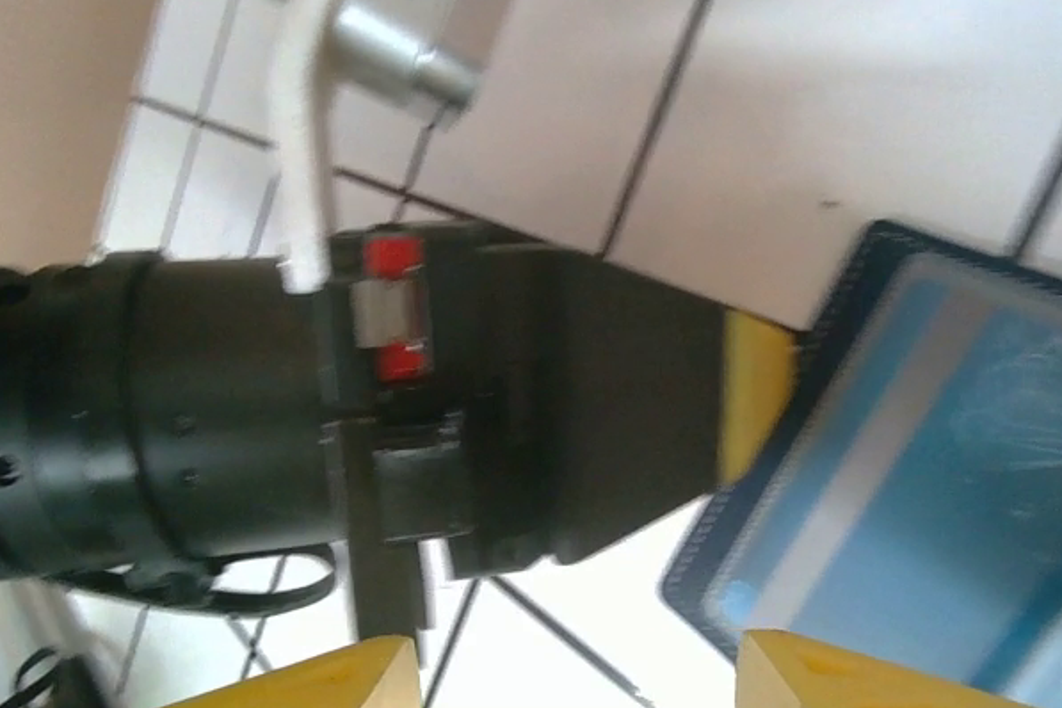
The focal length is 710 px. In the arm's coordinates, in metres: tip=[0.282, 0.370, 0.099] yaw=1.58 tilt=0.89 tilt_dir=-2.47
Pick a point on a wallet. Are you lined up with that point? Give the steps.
Wallet: at (954, 493)
Spot straight below the gripper: (789, 619)
Error right in the picture ≈ 0.035 m
Error up in the picture ≈ 0.026 m
Picture right, in the arm's axes = (cos(yaw), sin(yaw)) = (cos(1.58), sin(1.58)) = (-0.009, 1.000)
Picture up, in the arm's axes = (-sin(yaw), cos(yaw)) = (-1.000, -0.009)
Move = error right × picture right + error up × picture up = 0.035 × (-0.009, 1.000) + 0.026 × (-1.000, -0.009) = (-0.026, 0.035) m
Target = tip + move = (0.282, 0.370) + (-0.026, 0.035) = (0.256, 0.405) m
Distance to move = √((-0.026)² + 0.035²) = 0.044 m
Lined up (within 0.02 m)? 0.044 ≥ 0.02, so no
